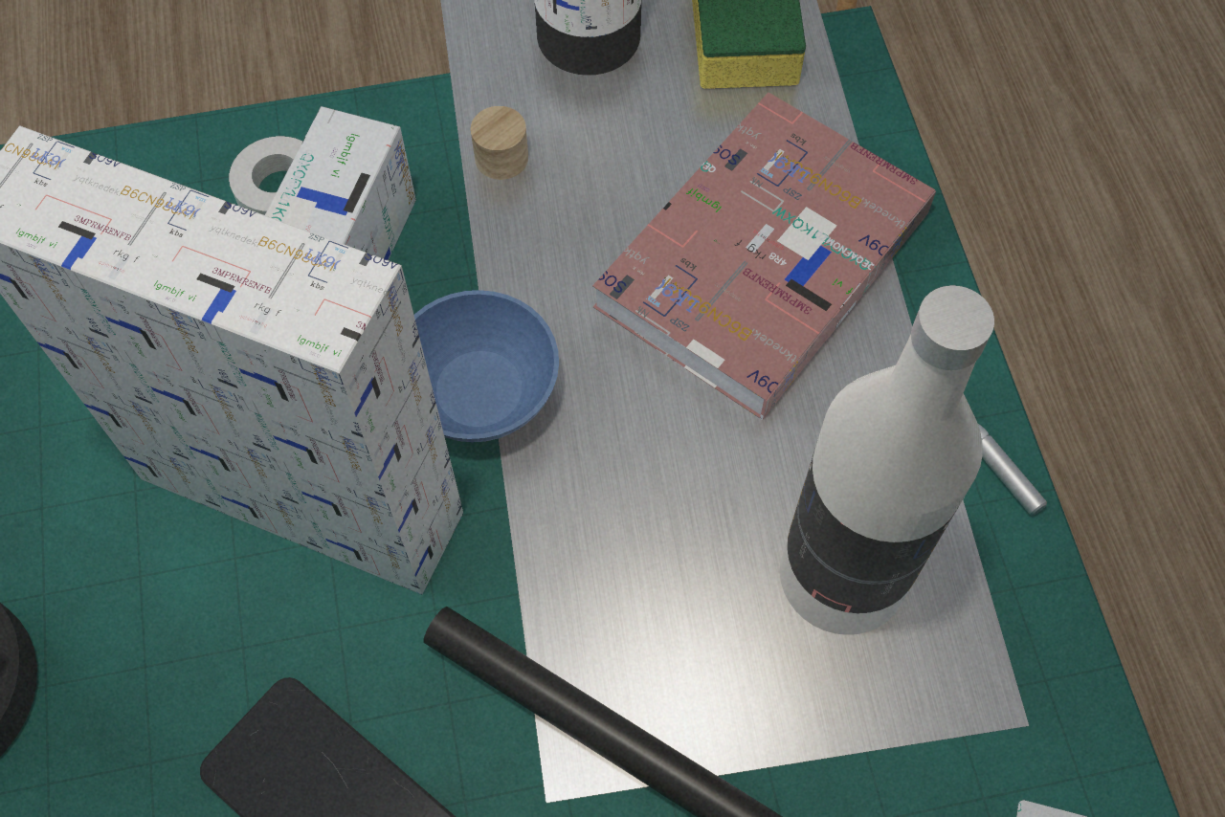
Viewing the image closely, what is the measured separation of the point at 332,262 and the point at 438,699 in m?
0.304

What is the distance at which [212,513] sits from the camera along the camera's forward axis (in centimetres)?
83.9

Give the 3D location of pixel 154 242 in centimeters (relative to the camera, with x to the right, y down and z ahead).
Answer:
(-19.7, -7.2, 59.4)

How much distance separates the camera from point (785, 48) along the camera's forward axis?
951 mm

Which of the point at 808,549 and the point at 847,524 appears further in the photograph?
the point at 808,549

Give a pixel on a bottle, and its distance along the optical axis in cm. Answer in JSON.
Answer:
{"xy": [888, 473], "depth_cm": 62.5}

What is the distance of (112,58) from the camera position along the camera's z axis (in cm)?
218.1

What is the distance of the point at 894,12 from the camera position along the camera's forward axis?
222.5 centimetres

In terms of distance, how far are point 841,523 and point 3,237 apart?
0.405 meters

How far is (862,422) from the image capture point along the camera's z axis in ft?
2.053

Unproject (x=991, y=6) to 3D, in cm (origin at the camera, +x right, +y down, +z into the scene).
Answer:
(61.3, -65.2, 223.2)

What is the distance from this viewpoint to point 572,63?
98.2 cm

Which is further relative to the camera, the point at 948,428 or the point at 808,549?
the point at 808,549

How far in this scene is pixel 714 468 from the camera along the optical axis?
85.2cm

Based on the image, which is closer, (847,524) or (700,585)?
(847,524)

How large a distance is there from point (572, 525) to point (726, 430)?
115 millimetres

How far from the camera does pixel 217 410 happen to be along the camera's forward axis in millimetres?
672

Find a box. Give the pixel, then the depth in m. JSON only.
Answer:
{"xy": [233, 355], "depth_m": 0.598}

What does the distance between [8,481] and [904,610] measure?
1.806 feet
